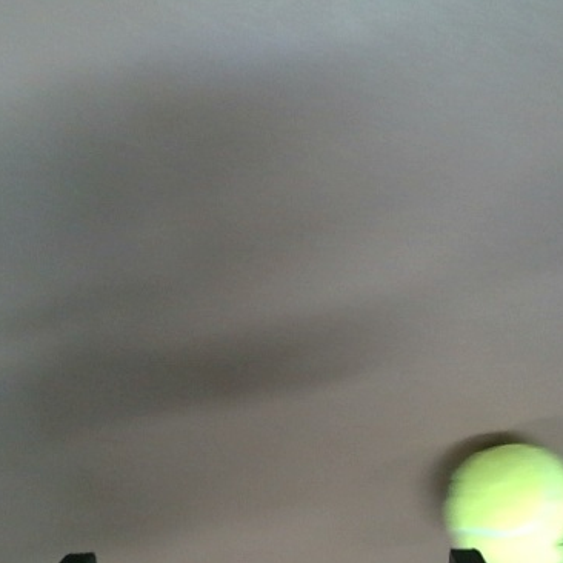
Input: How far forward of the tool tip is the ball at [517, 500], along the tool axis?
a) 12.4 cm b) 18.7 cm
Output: a)
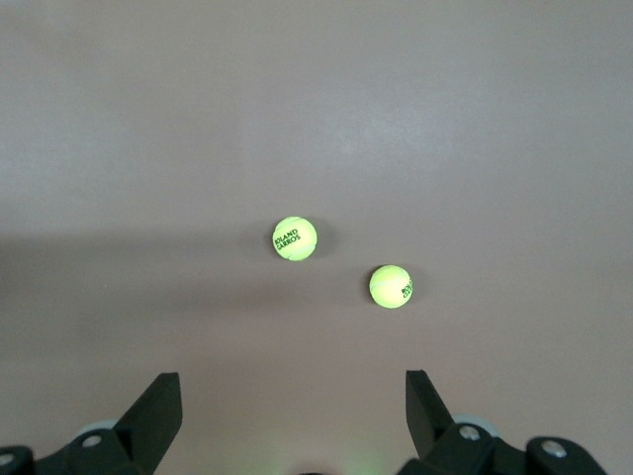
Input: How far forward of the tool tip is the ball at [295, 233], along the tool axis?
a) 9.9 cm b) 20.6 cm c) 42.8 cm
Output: c)
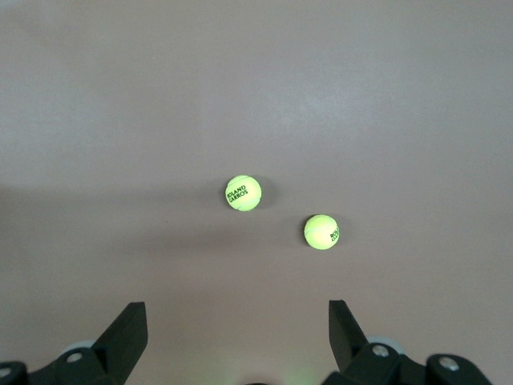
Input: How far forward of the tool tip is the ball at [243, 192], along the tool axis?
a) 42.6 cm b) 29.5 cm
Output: a)
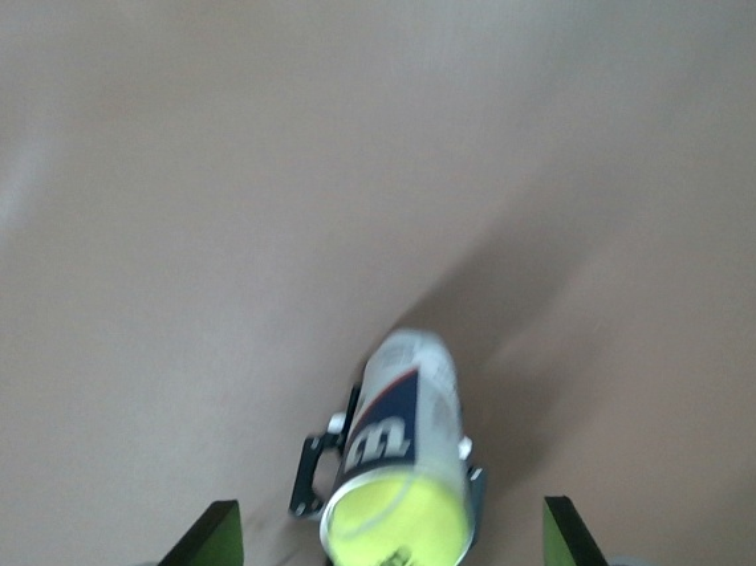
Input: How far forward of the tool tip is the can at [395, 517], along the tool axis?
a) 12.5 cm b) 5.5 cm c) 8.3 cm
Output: c)
